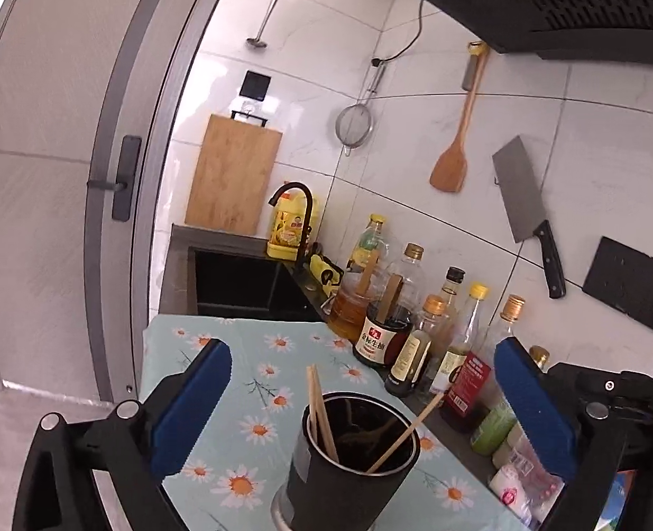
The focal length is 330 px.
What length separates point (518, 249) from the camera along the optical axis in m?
0.490

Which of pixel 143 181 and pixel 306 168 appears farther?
pixel 306 168

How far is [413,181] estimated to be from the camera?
760 millimetres

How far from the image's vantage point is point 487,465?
410 mm

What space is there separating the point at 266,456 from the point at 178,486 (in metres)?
0.129

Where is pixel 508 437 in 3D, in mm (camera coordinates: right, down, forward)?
(273, 274, 401)

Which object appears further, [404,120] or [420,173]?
[404,120]

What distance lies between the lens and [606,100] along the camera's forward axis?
0.325 meters

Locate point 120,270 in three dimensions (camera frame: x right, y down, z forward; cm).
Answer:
(-74.2, 2.7, 100.6)

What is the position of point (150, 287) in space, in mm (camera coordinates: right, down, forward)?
(-642, 84, 1068)

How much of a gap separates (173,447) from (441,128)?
777mm

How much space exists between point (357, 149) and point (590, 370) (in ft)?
3.300

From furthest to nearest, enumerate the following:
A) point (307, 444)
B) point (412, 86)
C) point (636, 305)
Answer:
point (412, 86) > point (636, 305) > point (307, 444)

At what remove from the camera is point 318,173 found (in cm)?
113.8

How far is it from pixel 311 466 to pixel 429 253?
1.829ft

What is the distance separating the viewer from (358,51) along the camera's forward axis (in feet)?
3.233

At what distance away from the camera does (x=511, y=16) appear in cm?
36.1

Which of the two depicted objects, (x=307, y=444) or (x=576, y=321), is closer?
(x=307, y=444)

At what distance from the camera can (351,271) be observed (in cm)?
74.0

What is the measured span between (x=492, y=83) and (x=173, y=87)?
0.905 m

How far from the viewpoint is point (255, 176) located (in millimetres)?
1038

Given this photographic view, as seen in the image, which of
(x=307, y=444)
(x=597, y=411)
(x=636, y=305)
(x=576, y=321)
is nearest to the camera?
(x=597, y=411)

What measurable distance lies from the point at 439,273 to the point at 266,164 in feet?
2.219
